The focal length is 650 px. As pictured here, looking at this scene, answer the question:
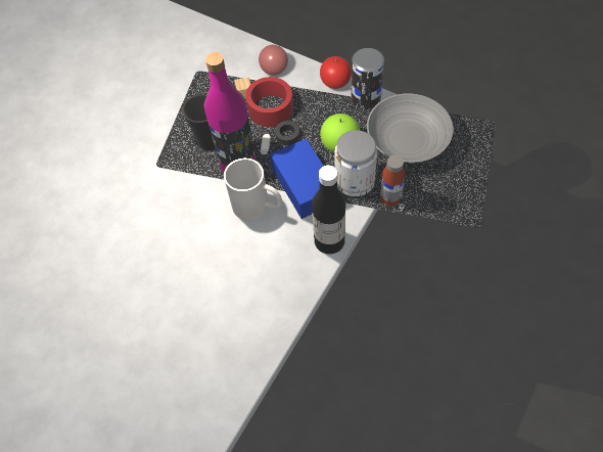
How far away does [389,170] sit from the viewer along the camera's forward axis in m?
1.210

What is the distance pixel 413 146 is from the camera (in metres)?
1.365

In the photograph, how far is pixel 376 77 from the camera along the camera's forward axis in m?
1.341

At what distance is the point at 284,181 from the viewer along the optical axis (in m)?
1.289

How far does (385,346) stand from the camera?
1.946 meters

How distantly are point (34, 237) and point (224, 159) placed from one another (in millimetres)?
402

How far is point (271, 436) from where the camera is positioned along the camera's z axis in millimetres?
1833

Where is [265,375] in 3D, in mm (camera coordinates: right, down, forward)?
(-63, 262, 1140)

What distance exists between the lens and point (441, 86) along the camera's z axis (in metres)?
2.441

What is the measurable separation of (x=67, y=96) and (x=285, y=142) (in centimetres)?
50.8

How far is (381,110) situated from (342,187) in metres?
0.209

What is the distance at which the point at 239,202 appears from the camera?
1246 mm

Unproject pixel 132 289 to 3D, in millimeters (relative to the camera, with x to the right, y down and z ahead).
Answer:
(-317, 120, 1236)

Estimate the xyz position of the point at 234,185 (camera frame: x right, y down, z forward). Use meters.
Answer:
(-0.131, -0.079, 1.295)

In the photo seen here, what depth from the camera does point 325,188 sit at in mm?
1084

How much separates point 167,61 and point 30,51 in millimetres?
324

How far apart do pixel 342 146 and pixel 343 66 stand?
26.5cm
